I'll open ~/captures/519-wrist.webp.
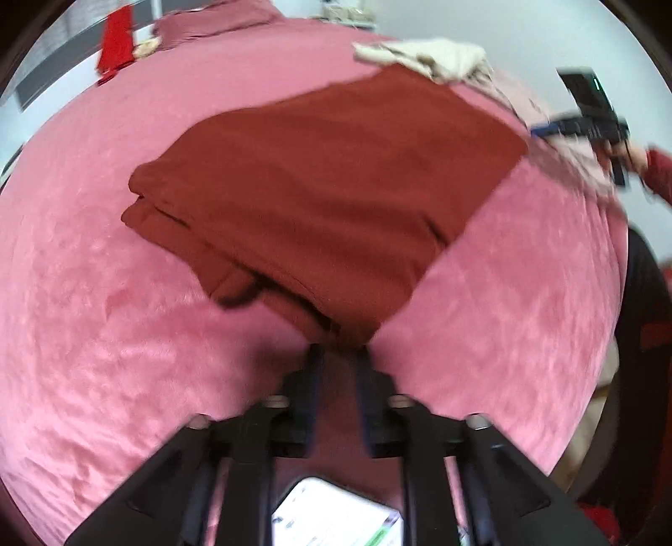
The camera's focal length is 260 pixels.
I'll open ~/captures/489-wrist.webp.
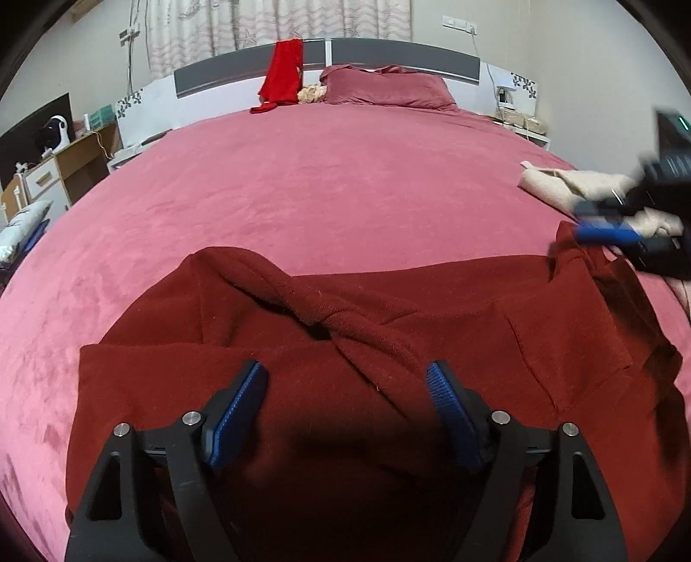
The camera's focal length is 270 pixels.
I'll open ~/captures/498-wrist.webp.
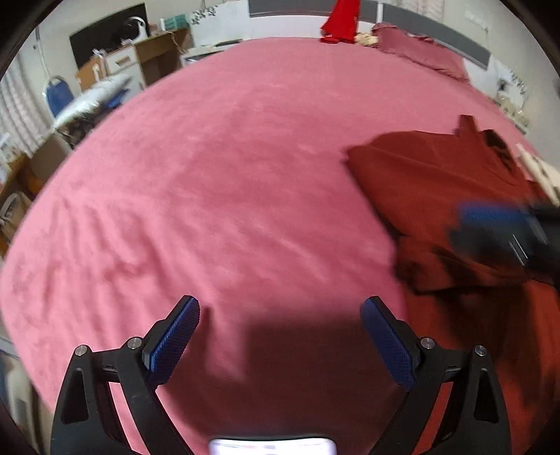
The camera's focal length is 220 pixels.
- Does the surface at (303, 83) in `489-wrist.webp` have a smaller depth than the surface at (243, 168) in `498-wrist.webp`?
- No
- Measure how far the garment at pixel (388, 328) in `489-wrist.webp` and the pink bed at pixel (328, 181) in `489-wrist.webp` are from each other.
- 0.20 m
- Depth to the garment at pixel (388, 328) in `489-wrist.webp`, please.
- 0.13 m
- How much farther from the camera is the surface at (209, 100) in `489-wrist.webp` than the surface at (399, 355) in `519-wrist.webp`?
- 0.98 m
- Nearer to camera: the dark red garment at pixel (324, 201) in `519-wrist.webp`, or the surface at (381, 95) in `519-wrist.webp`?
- The dark red garment at pixel (324, 201) in `519-wrist.webp`
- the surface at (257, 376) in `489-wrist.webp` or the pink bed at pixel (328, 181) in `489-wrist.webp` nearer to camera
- The surface at (257, 376) in `489-wrist.webp`
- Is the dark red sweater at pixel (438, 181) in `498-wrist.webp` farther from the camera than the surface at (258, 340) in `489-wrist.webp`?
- Yes
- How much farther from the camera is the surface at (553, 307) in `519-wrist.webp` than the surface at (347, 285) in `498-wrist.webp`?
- 0.04 m
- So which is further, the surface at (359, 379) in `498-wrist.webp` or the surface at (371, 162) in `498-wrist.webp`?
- The surface at (371, 162) in `498-wrist.webp`
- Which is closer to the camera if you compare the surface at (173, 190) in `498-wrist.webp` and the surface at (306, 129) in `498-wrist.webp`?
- The surface at (173, 190) in `498-wrist.webp`
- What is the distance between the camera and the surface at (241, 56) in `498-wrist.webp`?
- 0.57 m
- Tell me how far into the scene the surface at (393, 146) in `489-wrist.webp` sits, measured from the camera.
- 0.39 m
